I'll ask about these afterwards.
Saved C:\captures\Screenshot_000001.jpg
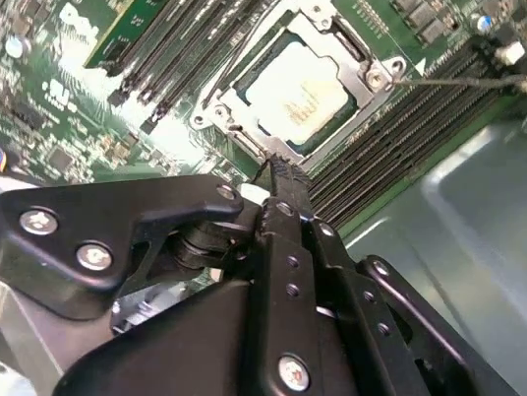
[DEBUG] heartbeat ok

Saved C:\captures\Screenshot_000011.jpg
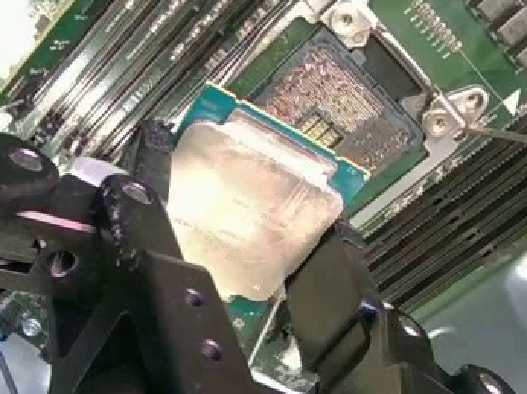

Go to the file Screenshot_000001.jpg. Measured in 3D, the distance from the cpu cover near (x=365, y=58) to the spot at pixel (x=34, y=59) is 171mm.
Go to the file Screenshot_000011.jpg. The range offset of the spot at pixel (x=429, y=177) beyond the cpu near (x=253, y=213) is 73mm.
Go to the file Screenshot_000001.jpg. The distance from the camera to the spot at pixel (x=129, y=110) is 211mm.
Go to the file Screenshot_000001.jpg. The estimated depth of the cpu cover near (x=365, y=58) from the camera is 202mm.
